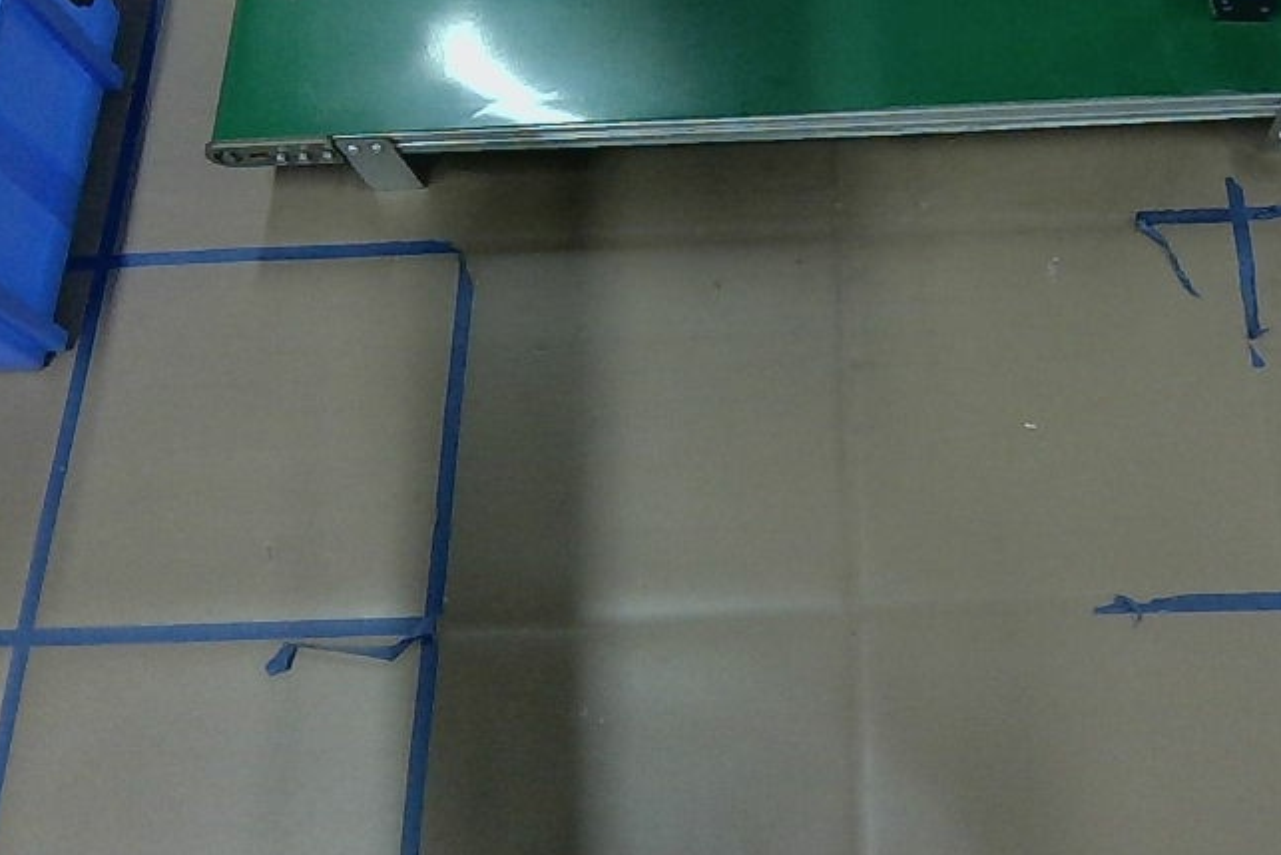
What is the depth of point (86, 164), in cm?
92.5
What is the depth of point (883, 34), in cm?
86.6
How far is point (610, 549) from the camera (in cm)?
80.7
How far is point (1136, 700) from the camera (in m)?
0.762
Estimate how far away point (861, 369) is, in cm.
84.4
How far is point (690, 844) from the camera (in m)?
0.742
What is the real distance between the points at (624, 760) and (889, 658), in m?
0.155
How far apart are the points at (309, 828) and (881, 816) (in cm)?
31.0
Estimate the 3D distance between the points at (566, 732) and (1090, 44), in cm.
50.5
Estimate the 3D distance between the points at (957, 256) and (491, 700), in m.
0.378
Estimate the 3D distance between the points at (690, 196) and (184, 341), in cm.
33.0
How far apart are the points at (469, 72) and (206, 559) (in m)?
0.329
